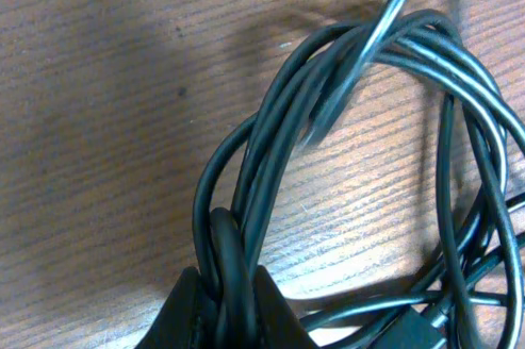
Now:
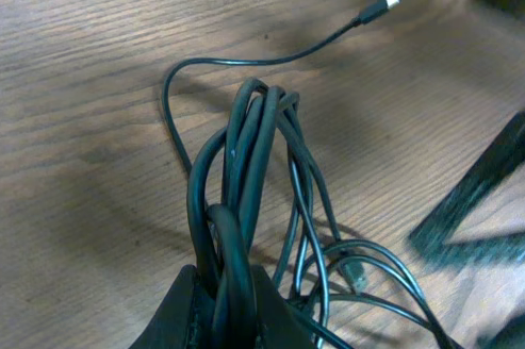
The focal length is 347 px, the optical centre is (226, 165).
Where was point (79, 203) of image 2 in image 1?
[81, 2]
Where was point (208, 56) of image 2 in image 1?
out of view
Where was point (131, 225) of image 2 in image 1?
[173, 55]
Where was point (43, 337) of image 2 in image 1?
[16, 221]
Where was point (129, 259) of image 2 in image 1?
[165, 114]
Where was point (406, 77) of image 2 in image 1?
out of view
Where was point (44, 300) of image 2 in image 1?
[17, 162]
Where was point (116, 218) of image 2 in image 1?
[147, 40]
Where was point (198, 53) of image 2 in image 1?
out of view
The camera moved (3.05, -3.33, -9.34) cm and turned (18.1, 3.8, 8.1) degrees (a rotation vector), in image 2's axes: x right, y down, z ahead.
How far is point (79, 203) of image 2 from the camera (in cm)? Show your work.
Match in image 1: (81, 2)
Lens distortion: small
Without the rotation = (81, 2) rotated by (-18.1, -3.8, -8.1) degrees = (53, 141)
Disparity in y = 141 - 203 = -62 px
Pixels from centre = 141 - 165 = -24 px
Depth = (focal length * move down - pixels from centre * move ahead) / disparity = (347 * (-3.33) - (-24) * (-9.34)) / (-62) = (-1155.51 - 224.16) / (-62) = -1379.67 / (-62) = 22.3 cm
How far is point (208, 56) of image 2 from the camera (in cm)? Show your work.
Match in image 1: out of view, so can't triangulate
Estimated depth: about 27.2 cm
